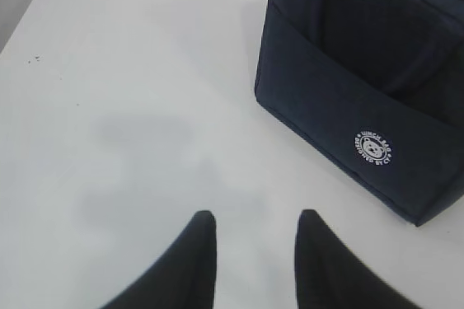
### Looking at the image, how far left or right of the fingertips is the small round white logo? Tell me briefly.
3.8 inches to the right, roughly.

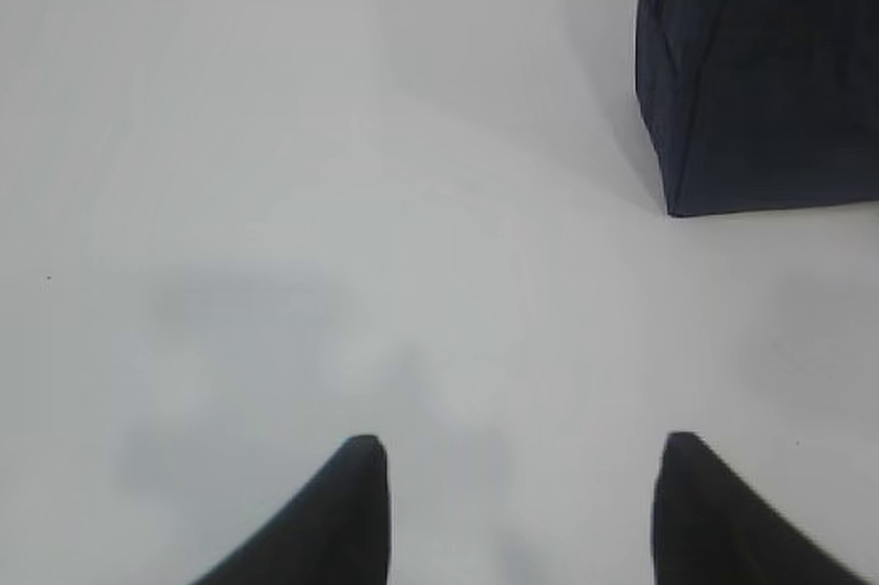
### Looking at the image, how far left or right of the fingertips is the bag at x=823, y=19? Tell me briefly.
4.1 inches to the right, roughly.

